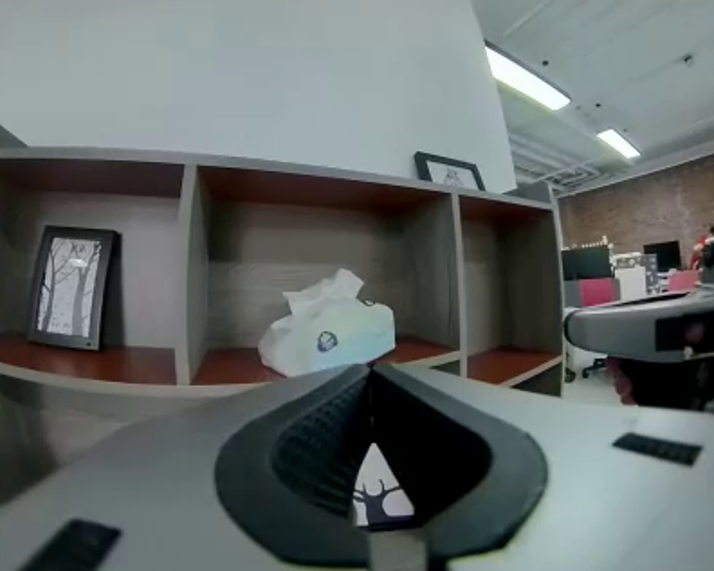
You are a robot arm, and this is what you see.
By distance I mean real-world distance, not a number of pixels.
The Euclidean distance from point column 395, row 60 to point column 511, row 235 measures 17.5 in.
Looking through the camera, point column 511, row 235 is about 20.0 in away.
Point column 265, row 213 is at a depth of 14.4 in.
The distance between the camera and point column 395, row 60 comes out to 17.1 in.
